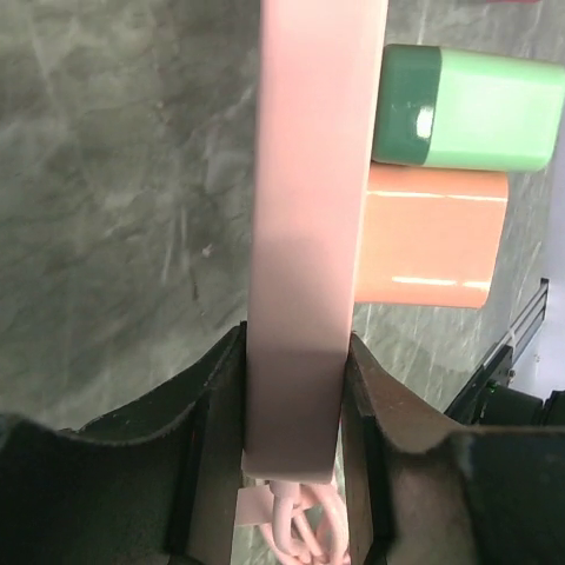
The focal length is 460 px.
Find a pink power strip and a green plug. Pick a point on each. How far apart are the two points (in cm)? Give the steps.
Pink power strip: pixel (311, 212), depth ≈ 10.1 cm
Green plug: pixel (470, 106), depth ≈ 10.5 cm
Gap across the image ≈ 4.4 cm
Depth gap = 10.5 − 10.1 = 0.4 cm
Distance = √(gap across the image² + depth gap²) = √(4.4² + 0.4²) = 4.4 cm
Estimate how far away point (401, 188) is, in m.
0.117
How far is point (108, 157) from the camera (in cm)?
15.0
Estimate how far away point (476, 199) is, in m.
0.119
